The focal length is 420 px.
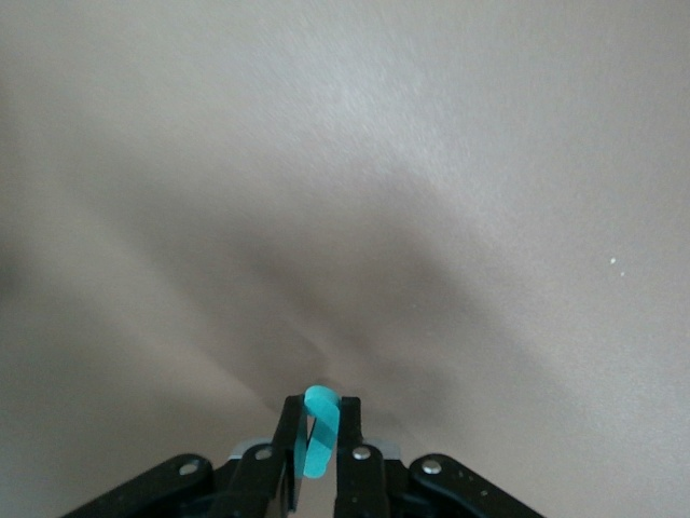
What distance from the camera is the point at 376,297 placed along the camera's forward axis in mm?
165

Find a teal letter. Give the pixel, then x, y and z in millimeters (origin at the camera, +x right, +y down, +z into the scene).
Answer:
(318,430), at (-11, 61, 153)

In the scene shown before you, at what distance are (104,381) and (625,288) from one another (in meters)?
0.22

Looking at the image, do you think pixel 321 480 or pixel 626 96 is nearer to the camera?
pixel 626 96

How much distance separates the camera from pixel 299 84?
15.2 cm

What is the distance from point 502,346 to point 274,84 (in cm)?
13.4

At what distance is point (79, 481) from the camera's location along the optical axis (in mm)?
184

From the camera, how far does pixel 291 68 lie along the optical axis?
0.494ft

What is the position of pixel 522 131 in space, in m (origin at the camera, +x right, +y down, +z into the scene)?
(0.064, -0.049, 0.152)

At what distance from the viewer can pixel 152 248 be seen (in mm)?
164

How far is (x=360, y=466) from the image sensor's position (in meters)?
0.11

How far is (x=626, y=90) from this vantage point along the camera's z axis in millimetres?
149

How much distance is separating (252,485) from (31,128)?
6.05 inches

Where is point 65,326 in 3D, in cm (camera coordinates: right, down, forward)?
(-11.7, 2.6, 17.1)

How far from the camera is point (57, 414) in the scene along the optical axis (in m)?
0.18

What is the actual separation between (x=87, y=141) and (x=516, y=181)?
163mm

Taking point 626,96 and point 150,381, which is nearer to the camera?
point 626,96
